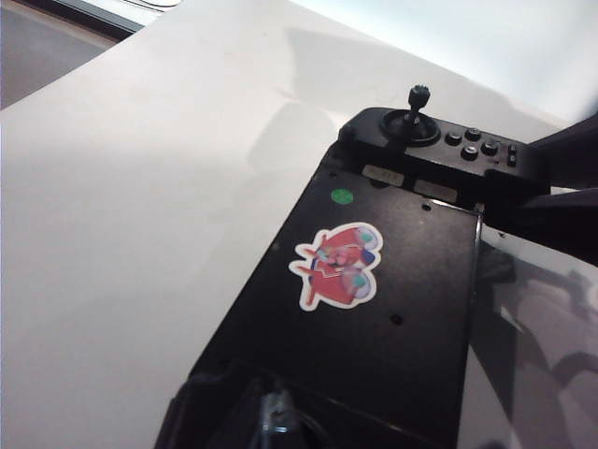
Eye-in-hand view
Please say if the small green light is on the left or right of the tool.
right

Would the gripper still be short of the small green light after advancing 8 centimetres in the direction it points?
yes

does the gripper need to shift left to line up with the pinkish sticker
no

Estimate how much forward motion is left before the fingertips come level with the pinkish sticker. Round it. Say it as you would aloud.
eight centimetres

